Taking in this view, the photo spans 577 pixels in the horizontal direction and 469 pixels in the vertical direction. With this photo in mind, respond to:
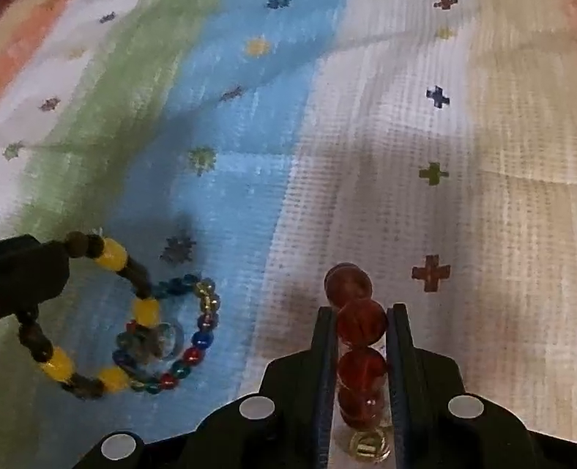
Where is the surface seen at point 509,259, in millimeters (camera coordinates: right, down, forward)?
(110, 14, 207)

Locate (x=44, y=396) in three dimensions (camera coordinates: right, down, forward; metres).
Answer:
(-0.148, 0.094, 0.226)

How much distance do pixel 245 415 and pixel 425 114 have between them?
227 mm

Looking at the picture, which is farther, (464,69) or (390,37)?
(390,37)

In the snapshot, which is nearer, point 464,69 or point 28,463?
point 28,463

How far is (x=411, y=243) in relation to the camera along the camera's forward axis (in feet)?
0.736

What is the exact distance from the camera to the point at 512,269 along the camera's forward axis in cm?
20.4

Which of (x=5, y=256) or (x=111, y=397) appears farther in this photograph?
(x=111, y=397)

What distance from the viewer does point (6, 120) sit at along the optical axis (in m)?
0.361

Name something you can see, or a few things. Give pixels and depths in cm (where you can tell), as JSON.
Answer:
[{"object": "red bead bracelet", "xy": [363, 321]}, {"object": "small gold charm", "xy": [366, 446], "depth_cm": 18.2}]

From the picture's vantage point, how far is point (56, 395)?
0.742ft

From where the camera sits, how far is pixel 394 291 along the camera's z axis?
215 millimetres

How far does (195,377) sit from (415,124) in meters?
0.189

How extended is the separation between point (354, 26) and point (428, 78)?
0.284 ft

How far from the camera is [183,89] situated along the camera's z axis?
32.1 cm

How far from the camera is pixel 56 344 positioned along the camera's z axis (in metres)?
0.242

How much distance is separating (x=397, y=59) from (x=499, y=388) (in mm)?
216

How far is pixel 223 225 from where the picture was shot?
256mm
